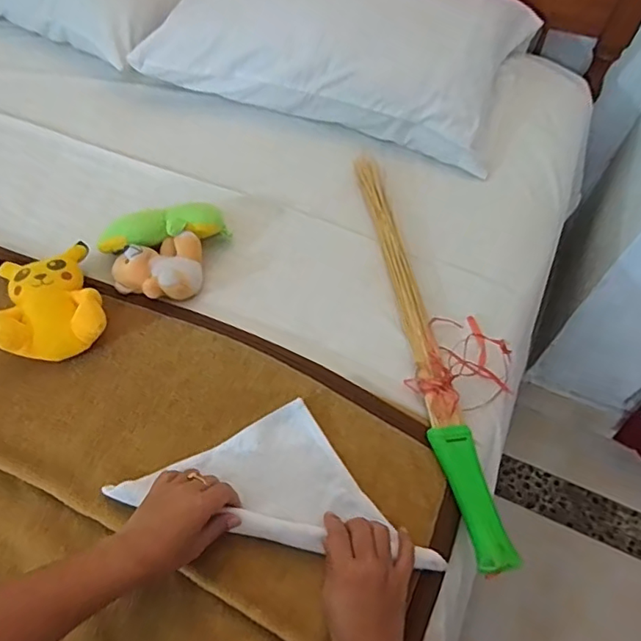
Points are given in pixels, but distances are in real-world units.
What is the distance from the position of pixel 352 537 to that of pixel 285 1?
91.3 cm

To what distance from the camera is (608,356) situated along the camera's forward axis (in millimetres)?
1196

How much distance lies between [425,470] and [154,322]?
384 millimetres

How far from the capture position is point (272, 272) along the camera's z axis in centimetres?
79.2

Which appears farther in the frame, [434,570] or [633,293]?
[633,293]

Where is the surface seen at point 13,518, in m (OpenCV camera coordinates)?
(-0.328, 0.212, 0.544)

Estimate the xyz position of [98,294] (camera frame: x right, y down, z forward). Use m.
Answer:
(-0.288, -0.034, 0.694)

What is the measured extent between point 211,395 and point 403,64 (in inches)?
25.88

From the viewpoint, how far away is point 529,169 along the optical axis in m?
1.017

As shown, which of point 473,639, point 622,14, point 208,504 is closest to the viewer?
point 208,504

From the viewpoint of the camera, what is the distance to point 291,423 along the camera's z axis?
0.628 meters

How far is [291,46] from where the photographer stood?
0.979 metres

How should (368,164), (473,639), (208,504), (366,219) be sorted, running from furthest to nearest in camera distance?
(473,639)
(368,164)
(366,219)
(208,504)

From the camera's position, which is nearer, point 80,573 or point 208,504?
point 80,573

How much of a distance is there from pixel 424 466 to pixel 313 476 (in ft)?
0.412

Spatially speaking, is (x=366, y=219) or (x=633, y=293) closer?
(x=366, y=219)

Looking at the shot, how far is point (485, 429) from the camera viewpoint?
0.691m

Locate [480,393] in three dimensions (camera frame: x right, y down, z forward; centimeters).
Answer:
(19.3, 9.3, 71.0)

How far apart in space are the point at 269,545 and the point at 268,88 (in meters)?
0.772

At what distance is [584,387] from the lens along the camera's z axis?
4.102 ft

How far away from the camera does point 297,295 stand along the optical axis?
30.41 inches

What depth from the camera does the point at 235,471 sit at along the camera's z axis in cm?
59.9

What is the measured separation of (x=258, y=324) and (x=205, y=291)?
0.092 meters
